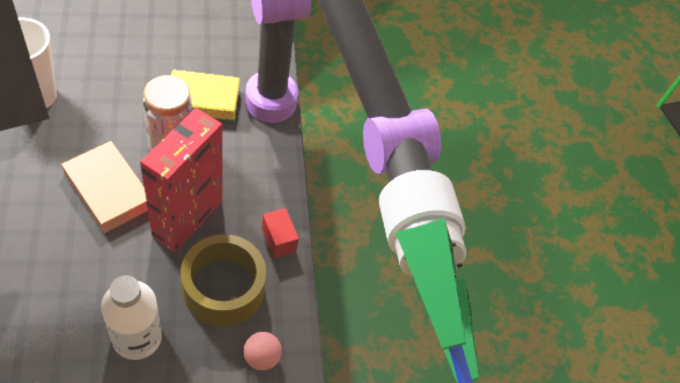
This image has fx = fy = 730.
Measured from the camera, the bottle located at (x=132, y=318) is seven hundred forty millimetres away.
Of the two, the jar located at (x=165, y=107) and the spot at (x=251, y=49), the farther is the spot at (x=251, y=49).
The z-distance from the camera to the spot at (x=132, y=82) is one thousand thirty-four millimetres.
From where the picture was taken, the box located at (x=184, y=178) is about eight hundred millimetres away.
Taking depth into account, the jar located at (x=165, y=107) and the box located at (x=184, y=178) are one hundred twenty-four millimetres apart.
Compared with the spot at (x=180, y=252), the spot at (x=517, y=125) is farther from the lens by one thousand one hundred thirty-five millimetres.
